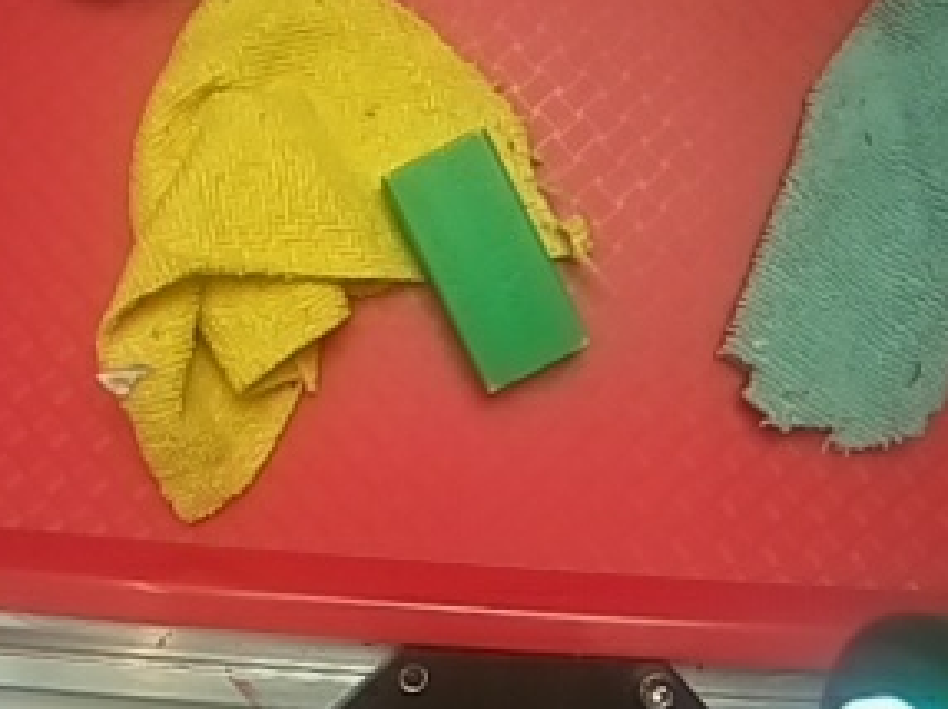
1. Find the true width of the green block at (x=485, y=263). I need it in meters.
0.029m
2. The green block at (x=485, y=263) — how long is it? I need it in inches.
2.4in
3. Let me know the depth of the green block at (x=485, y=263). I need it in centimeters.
27.1cm
